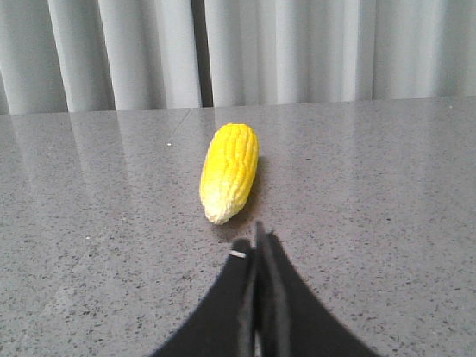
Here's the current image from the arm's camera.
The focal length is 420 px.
<question>Camera view: the corn at (229, 171) left or right of the gripper? Answer in a sentence.</question>
<answer>I'm going with left.</answer>
<question>How far ahead, along the approach direction, is the corn at (229, 171) from the gripper fingers? Tell me briefly.</question>
<answer>Approximately 23.1 cm.</answer>
